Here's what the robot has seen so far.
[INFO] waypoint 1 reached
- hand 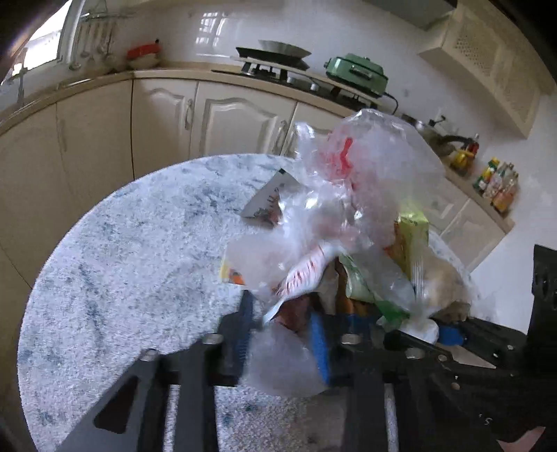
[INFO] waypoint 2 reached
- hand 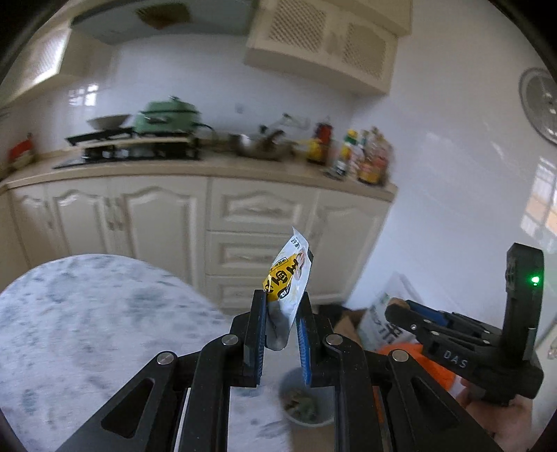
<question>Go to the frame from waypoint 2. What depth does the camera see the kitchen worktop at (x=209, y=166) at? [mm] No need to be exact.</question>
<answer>694</answer>
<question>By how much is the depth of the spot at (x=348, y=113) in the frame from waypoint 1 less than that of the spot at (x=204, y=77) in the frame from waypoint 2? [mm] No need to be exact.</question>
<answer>366</answer>
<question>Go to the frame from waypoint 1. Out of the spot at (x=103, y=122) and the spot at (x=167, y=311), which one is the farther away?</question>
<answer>spot at (x=103, y=122)</answer>
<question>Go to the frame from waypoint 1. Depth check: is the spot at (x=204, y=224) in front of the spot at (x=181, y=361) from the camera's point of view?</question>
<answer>No</answer>
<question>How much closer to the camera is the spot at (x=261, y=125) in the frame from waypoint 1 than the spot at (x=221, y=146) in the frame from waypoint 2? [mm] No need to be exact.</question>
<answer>328</answer>
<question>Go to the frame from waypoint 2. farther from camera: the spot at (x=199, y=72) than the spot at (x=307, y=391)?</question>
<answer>Yes</answer>
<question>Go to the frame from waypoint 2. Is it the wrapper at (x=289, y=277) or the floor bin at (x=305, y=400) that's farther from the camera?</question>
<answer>floor bin</answer>
